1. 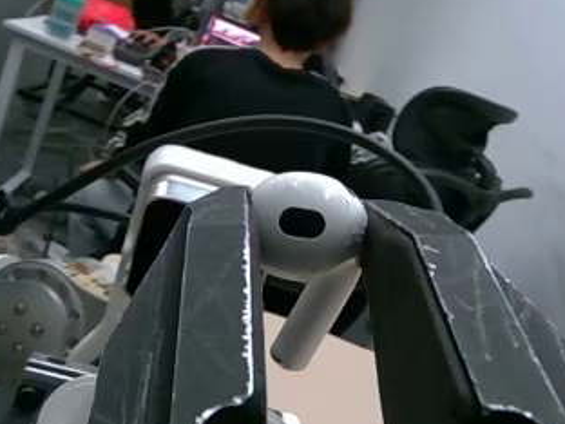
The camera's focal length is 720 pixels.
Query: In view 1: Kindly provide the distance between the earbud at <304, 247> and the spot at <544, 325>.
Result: 39 millimeters
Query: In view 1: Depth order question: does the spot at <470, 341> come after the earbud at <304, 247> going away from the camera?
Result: no
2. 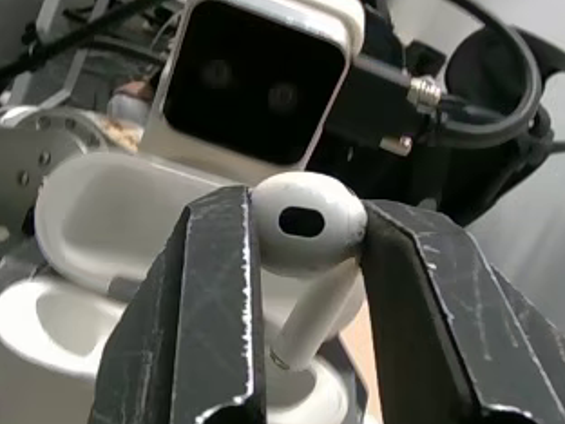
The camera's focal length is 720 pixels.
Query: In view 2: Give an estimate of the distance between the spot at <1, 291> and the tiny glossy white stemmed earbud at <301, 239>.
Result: 59 millimeters
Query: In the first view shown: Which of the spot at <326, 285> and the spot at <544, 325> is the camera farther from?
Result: the spot at <326, 285>
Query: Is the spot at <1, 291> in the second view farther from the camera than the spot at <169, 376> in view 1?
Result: yes
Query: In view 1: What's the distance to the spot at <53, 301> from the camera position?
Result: 289 millimeters
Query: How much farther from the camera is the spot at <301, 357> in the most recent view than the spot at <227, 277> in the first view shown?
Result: 54 millimeters
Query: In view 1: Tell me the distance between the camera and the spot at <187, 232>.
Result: 84 millimeters
